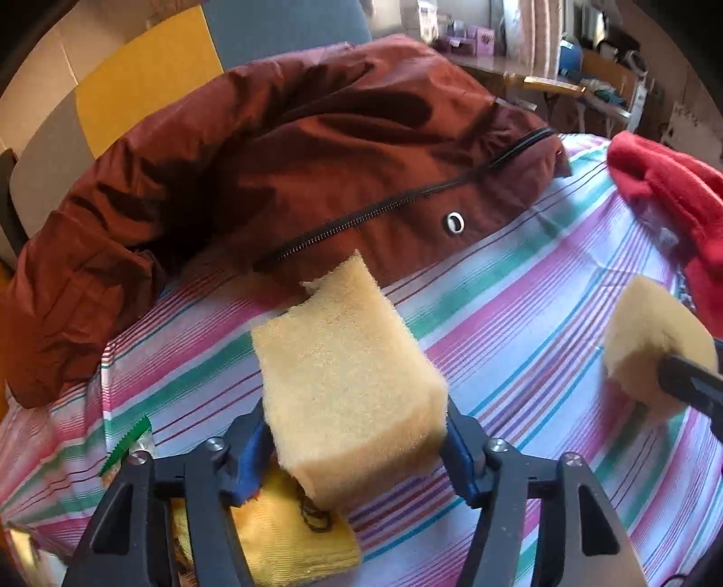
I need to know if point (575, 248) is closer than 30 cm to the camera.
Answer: Yep.
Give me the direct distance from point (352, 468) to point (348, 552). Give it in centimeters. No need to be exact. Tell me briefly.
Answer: 4 cm
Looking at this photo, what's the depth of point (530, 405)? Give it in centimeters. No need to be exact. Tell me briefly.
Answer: Somewhere near 11 cm.
